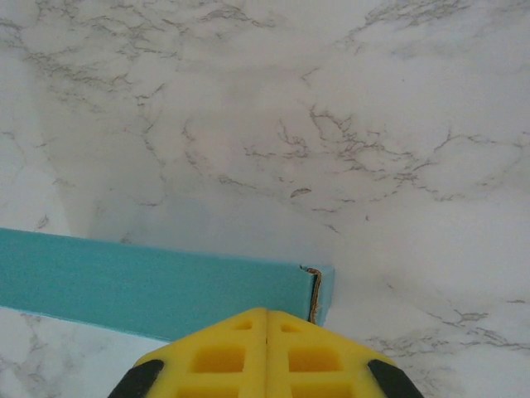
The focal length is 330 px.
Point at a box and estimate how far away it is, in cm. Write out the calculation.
Pixel: (155, 293)
Endpoints: (157, 338), (167, 250)
Span in pixels = √((167 − 157)² + (338 − 250)²) = 89 px
Real span ≈ 3.4 cm
Distance = focal length × real span ÷ span in pixels = 330 × 3.4 ÷ 89 = 12.6 cm
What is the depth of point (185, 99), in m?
0.26
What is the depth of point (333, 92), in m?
0.23
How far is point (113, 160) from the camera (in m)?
0.27
